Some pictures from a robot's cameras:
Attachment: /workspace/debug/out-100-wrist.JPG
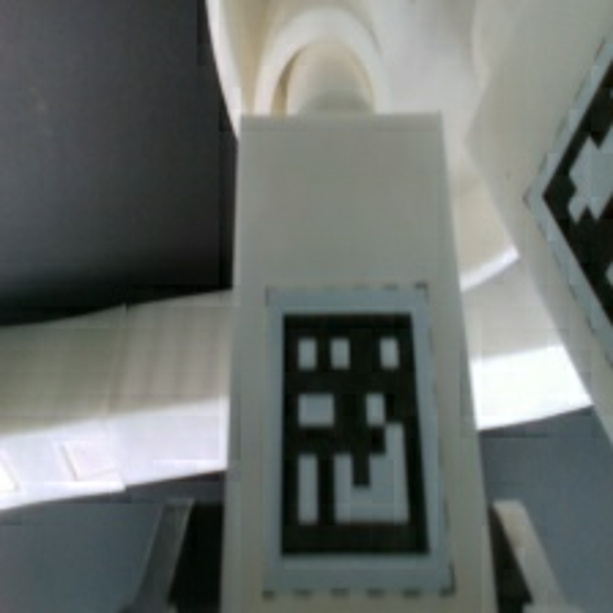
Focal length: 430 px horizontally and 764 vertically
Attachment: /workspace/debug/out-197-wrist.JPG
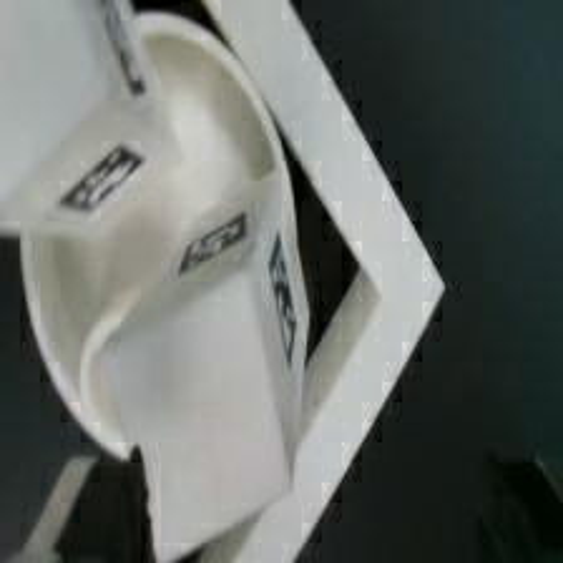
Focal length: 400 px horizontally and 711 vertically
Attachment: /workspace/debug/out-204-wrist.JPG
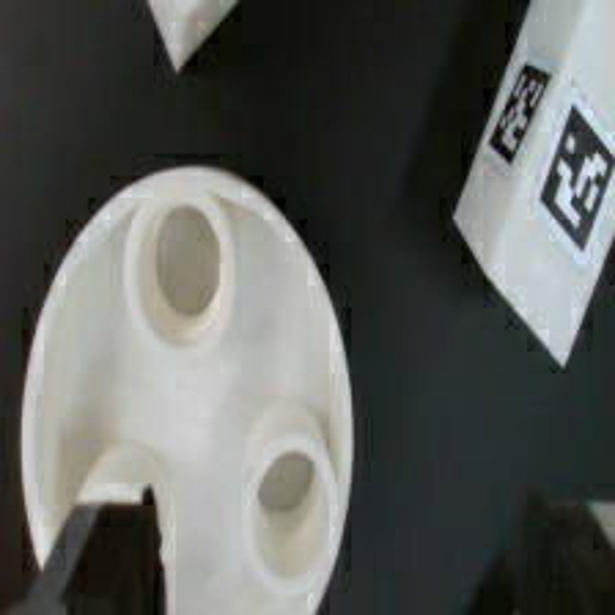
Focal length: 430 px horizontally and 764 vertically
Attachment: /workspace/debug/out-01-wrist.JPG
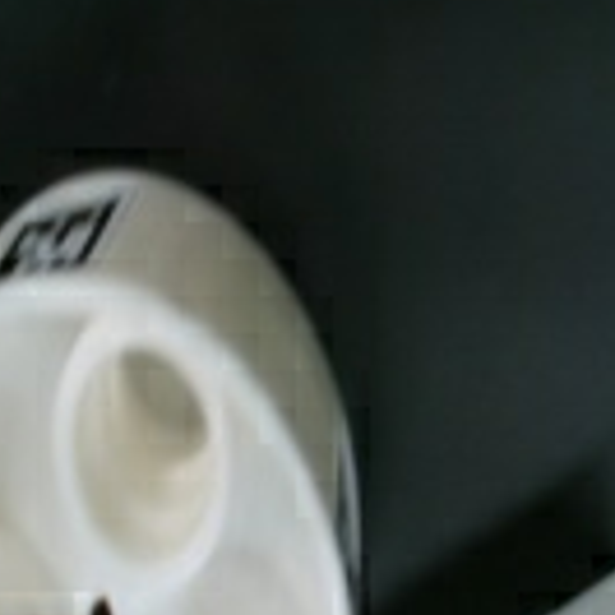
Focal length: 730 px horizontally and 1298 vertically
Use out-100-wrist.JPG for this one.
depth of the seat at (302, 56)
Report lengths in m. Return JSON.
{"answer_m": 0.094}
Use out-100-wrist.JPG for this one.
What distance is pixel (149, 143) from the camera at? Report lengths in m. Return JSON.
{"answer_m": 0.134}
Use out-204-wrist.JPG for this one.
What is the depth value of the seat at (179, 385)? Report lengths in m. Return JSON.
{"answer_m": 0.153}
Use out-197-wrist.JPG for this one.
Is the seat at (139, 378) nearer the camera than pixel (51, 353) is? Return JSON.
{"answer": true}
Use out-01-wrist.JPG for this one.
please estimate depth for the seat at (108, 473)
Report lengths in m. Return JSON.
{"answer_m": 0.150}
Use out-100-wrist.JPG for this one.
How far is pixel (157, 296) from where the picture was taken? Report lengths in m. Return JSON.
{"answer_m": 0.157}
